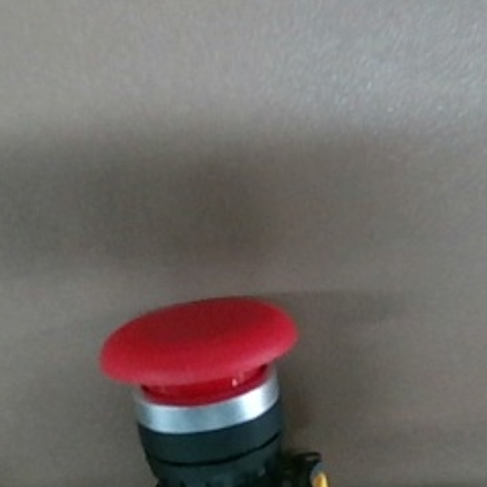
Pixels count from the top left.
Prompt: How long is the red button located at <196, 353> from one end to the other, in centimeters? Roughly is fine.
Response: My estimate is 4 centimeters.

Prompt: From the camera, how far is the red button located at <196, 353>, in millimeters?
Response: 156 millimeters.

